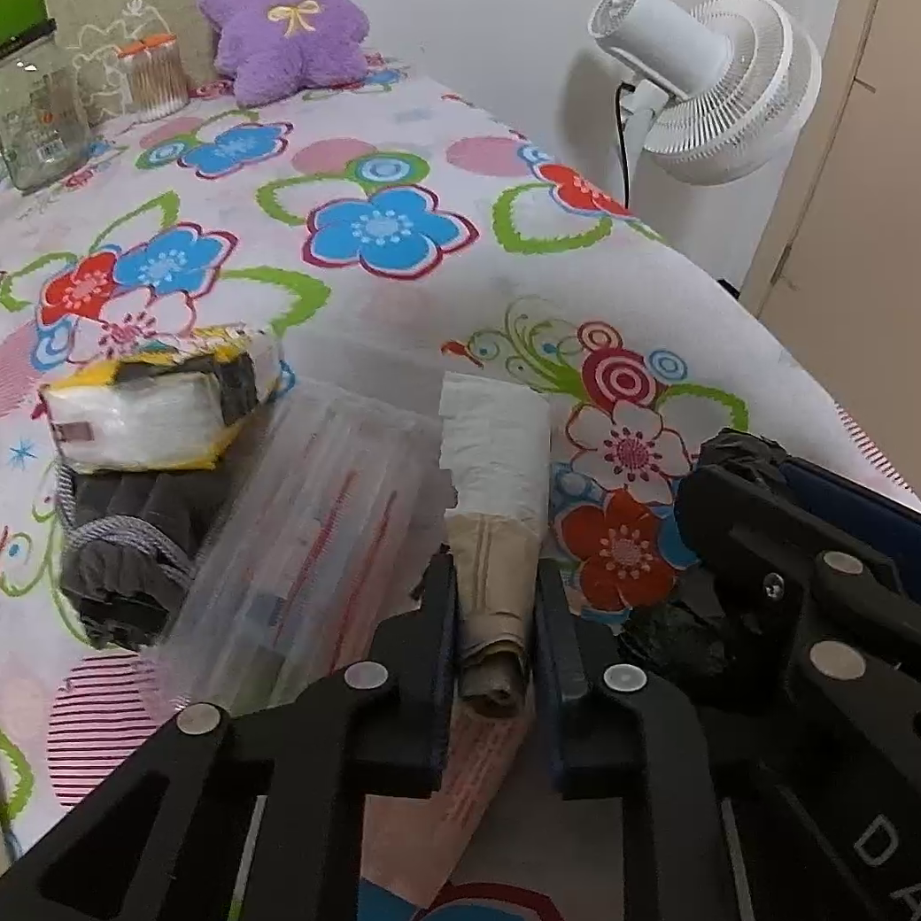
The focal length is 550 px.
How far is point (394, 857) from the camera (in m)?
0.096
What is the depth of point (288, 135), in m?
0.319
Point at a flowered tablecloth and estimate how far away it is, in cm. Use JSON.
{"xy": [385, 237], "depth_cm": 23.9}
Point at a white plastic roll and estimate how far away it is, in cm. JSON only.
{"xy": [496, 445], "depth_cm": 13.4}
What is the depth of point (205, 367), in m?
0.120
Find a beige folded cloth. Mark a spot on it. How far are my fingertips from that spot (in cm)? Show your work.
Where the fingertips would meet: at (485, 573), depth ~ 13.1 cm
Beige folded cloth: at (493, 583), depth ~ 10.4 cm
Forward = object depth - fingertip depth = 10.4 - 13.1 = -2.7 cm
Right of the fingertips ~ 0.2 cm
Down from the fingertips ~ -0.5 cm
Straight-line distance = sqrt(forward**2 + right**2 + down**2) = sqrt((-2.7)**2 + 0.2**2 + (-0.5)**2) = 2.8 cm
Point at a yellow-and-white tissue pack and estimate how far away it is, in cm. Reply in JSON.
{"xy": [164, 406], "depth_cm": 11.3}
